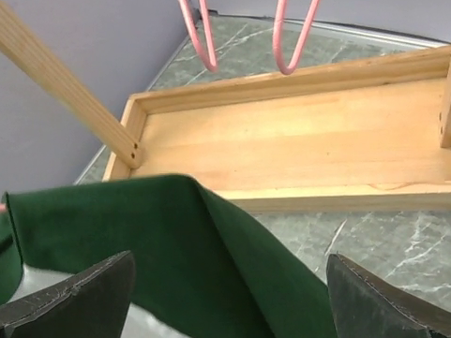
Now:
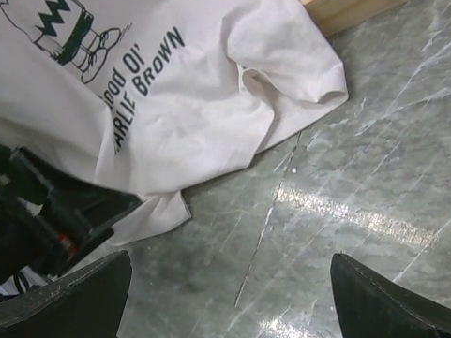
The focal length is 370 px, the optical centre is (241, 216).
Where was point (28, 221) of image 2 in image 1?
hidden
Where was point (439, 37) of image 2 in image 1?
[417, 246]
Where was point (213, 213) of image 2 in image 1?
hidden
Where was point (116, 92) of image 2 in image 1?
hidden
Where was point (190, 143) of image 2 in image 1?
hidden
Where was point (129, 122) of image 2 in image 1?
hidden
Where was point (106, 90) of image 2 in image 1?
hidden
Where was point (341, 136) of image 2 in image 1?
hidden
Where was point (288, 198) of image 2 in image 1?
hidden
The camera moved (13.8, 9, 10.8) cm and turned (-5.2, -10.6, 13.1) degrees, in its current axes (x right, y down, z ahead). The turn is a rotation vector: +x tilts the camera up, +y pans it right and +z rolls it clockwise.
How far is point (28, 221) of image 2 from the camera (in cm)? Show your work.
In image 1: hidden, so can't triangulate
Depth ≈ 31.4 cm
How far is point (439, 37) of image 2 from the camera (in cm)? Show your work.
In image 1: (417, 246)
Lens distortion: small
With the camera's turn undone = (417, 246) rotated by (5.2, 10.6, -13.1) degrees = (509, 160)
Shift in y = 160 - 37 = 123 px
Pixels from centre = 160 - 216 = -56 px
Depth = (focal length * move down - pixels from centre * move ahead) / shift = (370 * 9 - (-56) * 10.8) / 123 = (3330 - (-604.8)) / 123 = 3934.8 / 123 = 32.0 cm
